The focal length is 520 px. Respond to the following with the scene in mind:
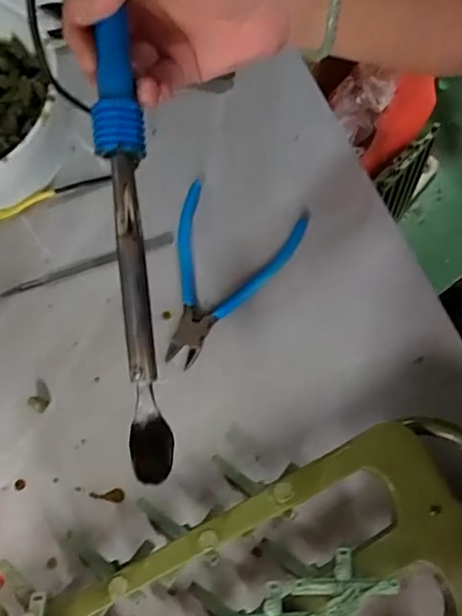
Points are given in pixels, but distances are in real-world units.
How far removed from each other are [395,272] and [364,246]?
3.2 centimetres

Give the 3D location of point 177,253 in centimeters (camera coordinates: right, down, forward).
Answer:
(-4.1, -4.2, 44.2)

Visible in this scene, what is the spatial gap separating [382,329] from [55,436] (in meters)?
0.261

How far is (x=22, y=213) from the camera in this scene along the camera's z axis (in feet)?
1.540

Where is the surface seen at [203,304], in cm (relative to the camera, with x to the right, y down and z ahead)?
(-2.1, -0.1, 42.4)

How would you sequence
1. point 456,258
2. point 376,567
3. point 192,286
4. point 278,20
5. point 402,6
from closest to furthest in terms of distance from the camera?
point 376,567, point 278,20, point 402,6, point 192,286, point 456,258

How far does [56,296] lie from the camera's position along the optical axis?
437mm

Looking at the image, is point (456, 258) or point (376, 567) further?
point (456, 258)

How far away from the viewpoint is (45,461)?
0.396 meters

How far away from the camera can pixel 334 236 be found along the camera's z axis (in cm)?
42.4

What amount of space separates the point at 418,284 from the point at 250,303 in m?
0.134

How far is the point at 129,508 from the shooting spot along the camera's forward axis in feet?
1.243

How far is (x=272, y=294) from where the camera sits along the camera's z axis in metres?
0.417

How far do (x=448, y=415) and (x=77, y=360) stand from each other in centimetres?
28.8

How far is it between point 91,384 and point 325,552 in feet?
0.704

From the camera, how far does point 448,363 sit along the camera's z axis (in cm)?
38.2

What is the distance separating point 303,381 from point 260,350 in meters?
0.041

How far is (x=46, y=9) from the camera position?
0.531 meters

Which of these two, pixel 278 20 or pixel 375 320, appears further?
pixel 375 320

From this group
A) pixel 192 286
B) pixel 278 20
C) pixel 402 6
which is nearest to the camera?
pixel 278 20

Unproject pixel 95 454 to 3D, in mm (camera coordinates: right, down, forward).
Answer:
(-99, 111, 393)

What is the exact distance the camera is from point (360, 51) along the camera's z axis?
0.372 m

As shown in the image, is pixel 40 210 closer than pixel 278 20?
No
